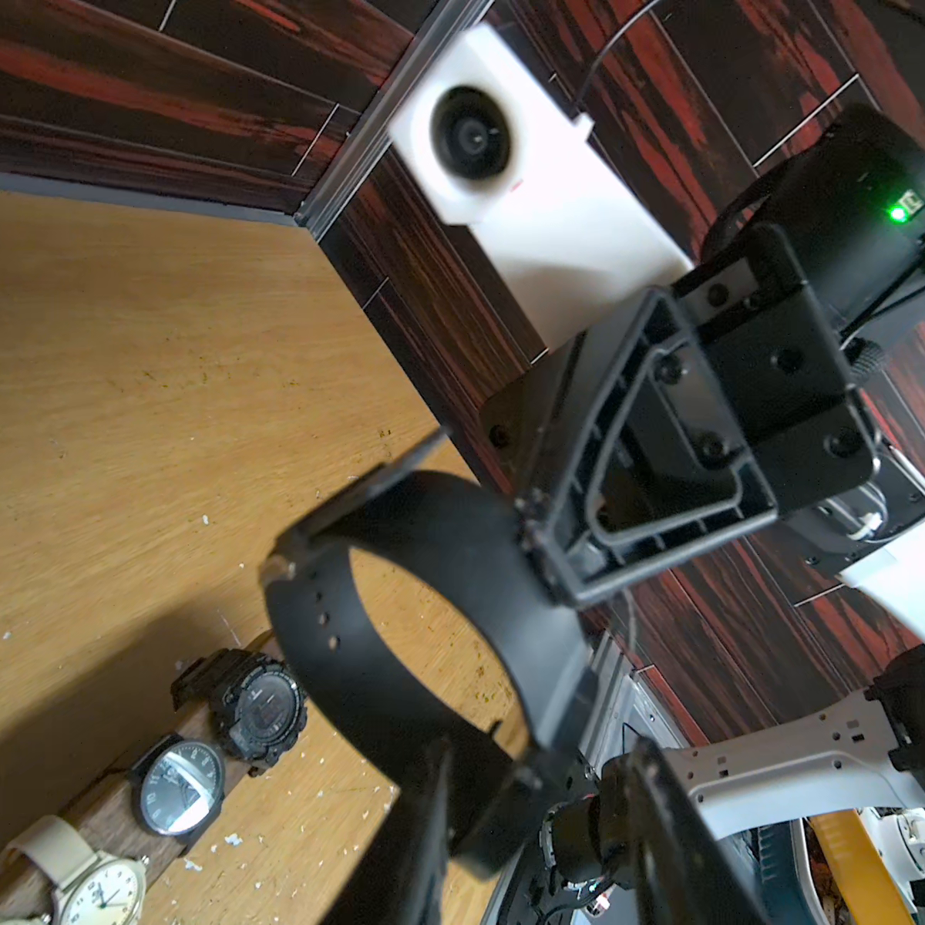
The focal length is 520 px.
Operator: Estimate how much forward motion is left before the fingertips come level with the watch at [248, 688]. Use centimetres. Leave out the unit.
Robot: 14.8
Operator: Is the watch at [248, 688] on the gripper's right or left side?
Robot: left
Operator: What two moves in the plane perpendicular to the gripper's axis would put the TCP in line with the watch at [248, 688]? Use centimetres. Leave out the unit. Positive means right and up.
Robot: [-16.1, -15.0]
